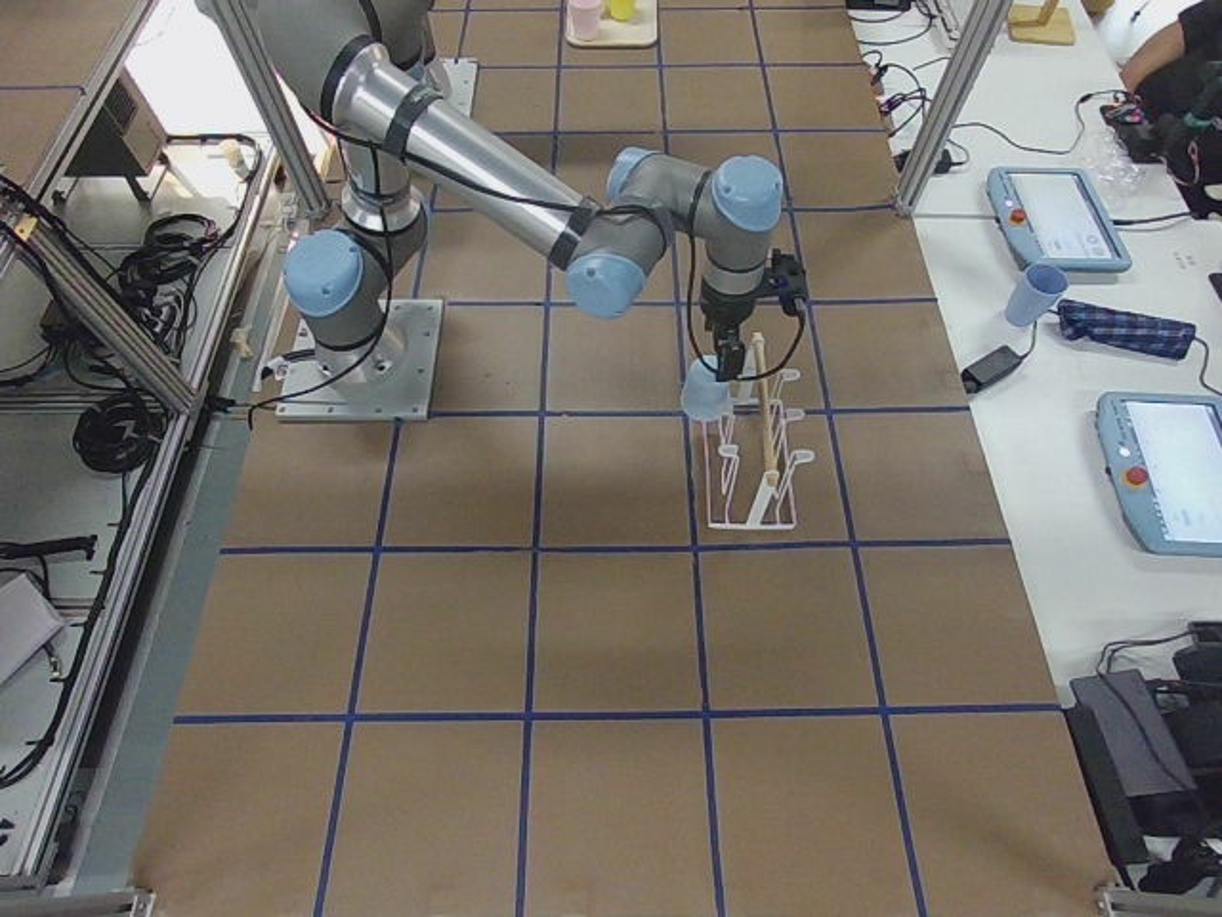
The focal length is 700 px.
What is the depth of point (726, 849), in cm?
86.8
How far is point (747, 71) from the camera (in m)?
1.656
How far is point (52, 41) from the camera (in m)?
1.662
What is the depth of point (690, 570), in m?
1.047
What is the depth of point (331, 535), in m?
1.076
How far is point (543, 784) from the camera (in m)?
0.907
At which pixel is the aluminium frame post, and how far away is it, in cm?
(978, 42), 110.1 cm
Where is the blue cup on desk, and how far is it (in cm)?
(1039, 285), 131.0 cm
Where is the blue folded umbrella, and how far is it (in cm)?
(1144, 333), 130.6 cm
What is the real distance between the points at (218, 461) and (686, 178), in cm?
179.1
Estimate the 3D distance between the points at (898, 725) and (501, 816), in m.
0.531
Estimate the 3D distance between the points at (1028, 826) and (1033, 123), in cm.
155.3
